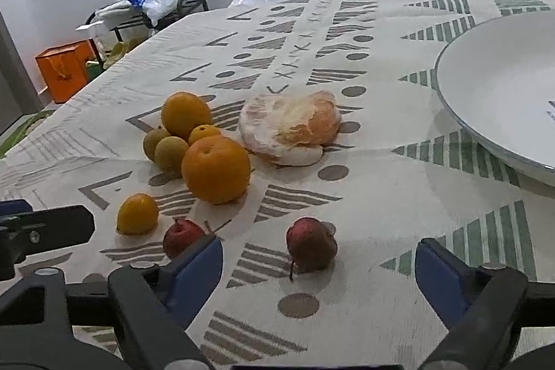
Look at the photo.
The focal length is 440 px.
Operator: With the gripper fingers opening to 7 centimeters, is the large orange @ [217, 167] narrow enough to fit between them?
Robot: Yes.
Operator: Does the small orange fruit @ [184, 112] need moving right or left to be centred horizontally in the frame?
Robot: right
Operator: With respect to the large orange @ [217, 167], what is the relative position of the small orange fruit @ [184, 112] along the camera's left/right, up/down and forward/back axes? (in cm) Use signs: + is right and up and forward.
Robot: (-4.0, +3.7, +6.7)
